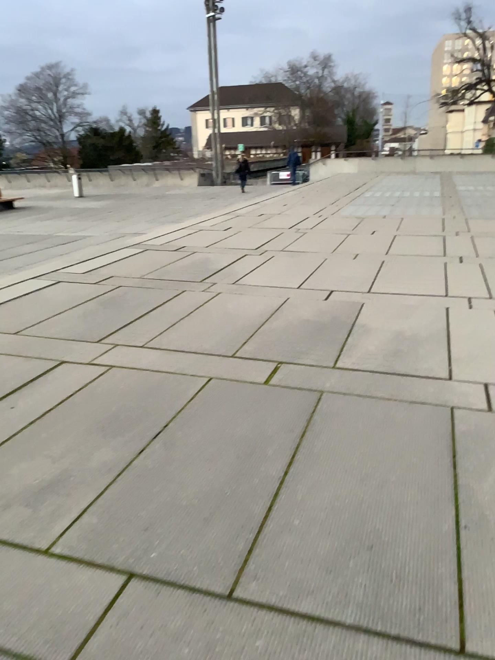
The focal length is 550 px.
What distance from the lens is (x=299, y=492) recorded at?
2.43 metres

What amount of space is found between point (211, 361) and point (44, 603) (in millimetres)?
2244

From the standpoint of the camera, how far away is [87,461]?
268cm

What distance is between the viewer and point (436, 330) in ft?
14.7

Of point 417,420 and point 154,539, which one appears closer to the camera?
point 154,539

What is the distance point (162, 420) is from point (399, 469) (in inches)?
51.5

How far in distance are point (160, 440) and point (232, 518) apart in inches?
29.3

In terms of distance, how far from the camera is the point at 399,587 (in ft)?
6.22

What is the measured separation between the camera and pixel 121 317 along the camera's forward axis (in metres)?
4.88

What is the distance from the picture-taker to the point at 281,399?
11.0 ft

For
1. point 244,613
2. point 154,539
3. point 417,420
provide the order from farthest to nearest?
point 417,420 → point 154,539 → point 244,613

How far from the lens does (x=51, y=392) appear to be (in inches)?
136

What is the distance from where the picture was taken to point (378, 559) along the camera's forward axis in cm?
203

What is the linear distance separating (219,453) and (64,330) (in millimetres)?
2365

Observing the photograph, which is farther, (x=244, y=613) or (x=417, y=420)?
(x=417, y=420)

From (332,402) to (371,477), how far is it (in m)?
0.80

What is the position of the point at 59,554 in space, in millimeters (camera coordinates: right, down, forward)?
(-705, 873, 2061)

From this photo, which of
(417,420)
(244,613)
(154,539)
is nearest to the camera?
(244,613)

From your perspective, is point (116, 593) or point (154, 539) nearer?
point (116, 593)

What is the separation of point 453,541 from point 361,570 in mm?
413

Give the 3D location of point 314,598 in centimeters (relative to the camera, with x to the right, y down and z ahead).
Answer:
(23, 94, 186)

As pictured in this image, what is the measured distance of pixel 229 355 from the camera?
13.2 feet

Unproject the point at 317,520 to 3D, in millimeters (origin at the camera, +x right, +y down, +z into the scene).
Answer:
(290, 813, 2246)
